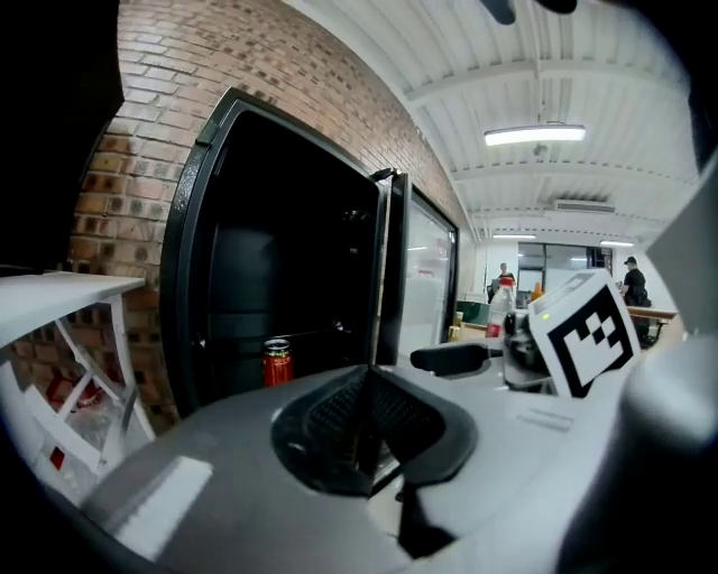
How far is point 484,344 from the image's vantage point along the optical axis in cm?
15.2

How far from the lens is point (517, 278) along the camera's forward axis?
11.334 ft

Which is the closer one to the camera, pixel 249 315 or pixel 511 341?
pixel 511 341

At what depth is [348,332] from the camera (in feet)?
1.33

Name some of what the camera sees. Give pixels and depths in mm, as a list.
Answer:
- can [278,363]: 294 mm

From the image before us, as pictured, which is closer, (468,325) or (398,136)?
(468,325)

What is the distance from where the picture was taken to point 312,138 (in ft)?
0.76

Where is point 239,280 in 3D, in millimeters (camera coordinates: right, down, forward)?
(-351, -7, 429)

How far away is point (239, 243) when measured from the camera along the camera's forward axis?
42.0 centimetres

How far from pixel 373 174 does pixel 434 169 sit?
1.88 meters

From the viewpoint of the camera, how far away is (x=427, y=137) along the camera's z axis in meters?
1.47

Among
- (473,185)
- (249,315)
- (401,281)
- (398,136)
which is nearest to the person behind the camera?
(401,281)

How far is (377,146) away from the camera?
0.91 m

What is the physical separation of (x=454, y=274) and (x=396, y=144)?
114.0 cm

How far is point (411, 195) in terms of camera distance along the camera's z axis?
1.245 feet

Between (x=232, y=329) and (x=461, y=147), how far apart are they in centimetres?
310.3

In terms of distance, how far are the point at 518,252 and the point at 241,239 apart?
5354 mm

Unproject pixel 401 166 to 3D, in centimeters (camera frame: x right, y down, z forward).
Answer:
(29.9, -89.0, 113.1)
